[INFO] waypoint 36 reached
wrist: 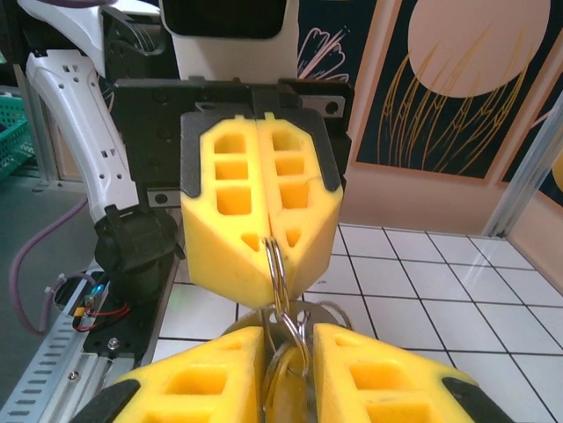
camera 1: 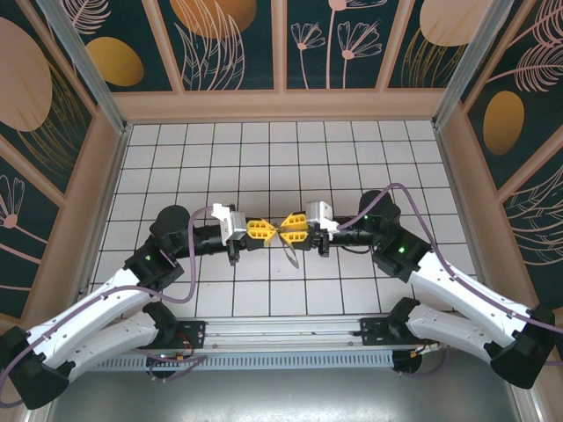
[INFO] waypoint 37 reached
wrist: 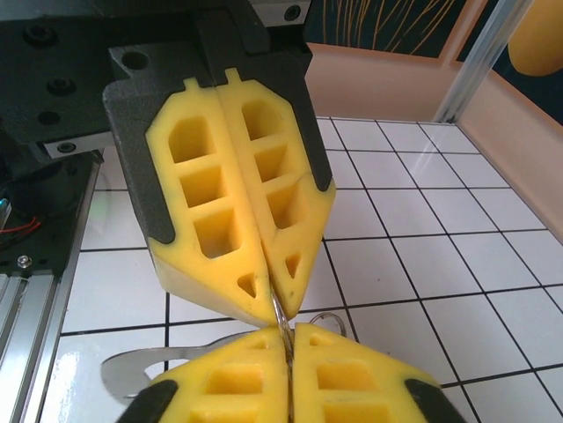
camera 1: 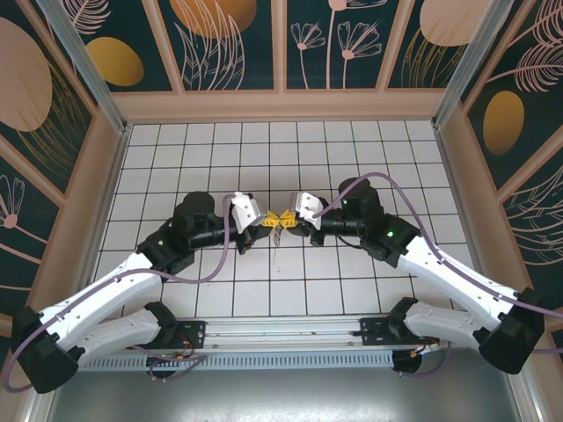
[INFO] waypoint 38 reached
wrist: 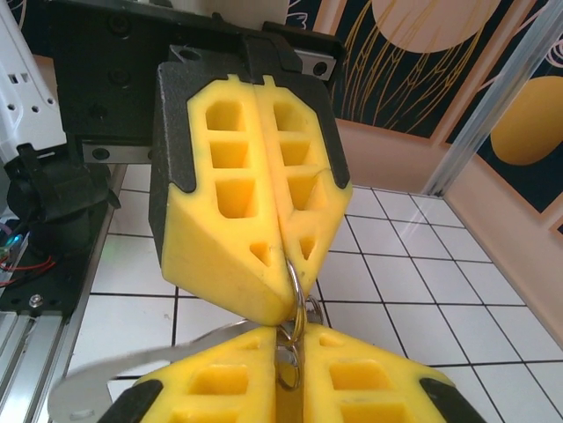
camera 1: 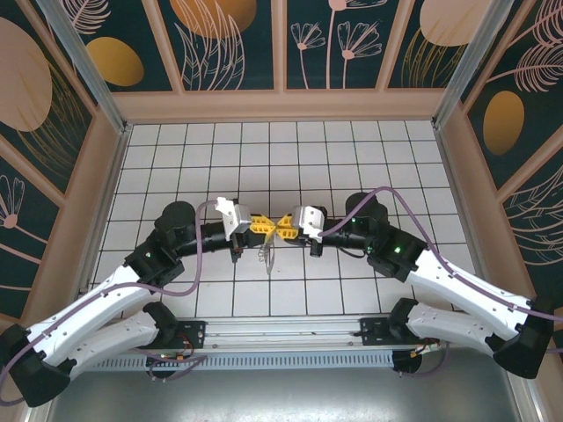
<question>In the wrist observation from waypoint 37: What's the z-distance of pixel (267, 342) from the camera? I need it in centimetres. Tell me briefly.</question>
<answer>8.0 cm from the camera.</answer>
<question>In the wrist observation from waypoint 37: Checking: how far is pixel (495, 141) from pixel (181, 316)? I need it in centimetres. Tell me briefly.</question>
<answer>About 71.0 cm.</answer>
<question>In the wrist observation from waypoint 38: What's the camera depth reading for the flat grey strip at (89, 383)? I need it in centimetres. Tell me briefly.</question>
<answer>Roughly 33.2 cm.</answer>
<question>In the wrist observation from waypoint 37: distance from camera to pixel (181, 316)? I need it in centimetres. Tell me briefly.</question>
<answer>Roughly 36.4 cm from the viewpoint.</answer>
